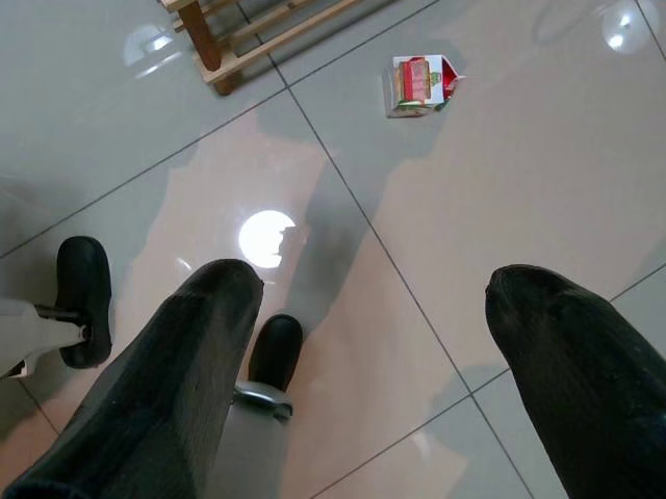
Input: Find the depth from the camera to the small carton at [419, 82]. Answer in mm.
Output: About 606 mm
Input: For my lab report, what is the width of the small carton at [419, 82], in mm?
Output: About 107 mm
